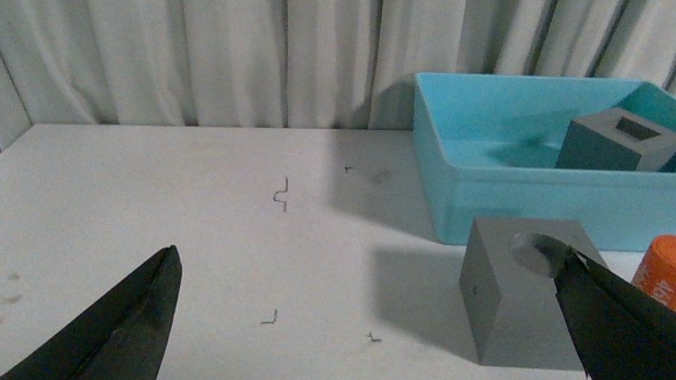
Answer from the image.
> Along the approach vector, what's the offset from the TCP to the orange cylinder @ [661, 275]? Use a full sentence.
The approach depth from the fingertips to the orange cylinder @ [661, 275] is about 0.185 m.
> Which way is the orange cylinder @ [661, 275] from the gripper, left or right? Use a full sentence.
Measured against the claw, the orange cylinder @ [661, 275] lies right.
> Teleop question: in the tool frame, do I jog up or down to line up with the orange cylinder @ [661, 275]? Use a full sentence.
For pointing at the orange cylinder @ [661, 275], the required vertical shift in the gripper frame is down.
